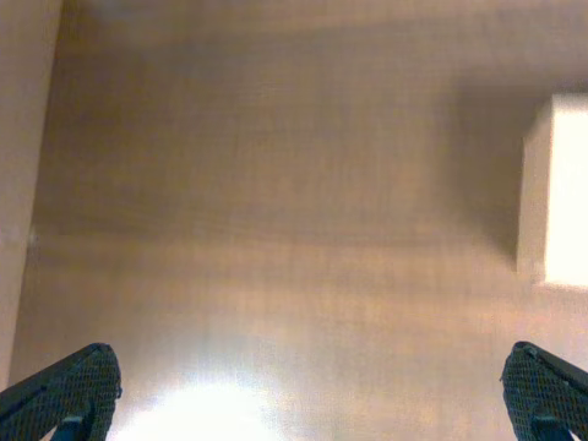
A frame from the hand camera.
How far back from the lens is the point at <137, 275>? It's about 52.9 cm away.
What margin of depth does the point at <0, 238> have over the point at <550, 375>? Close to 48.9 cm.
36 cm — is the point at <163, 162> closer than that to the camera? Return a boolean. false
how far is it the point at <0, 238> to the point at <163, 162> Just about 25.1 cm.
At what distance from the camera does the point at <457, 327> appear? I'd estimate 39.8 cm.
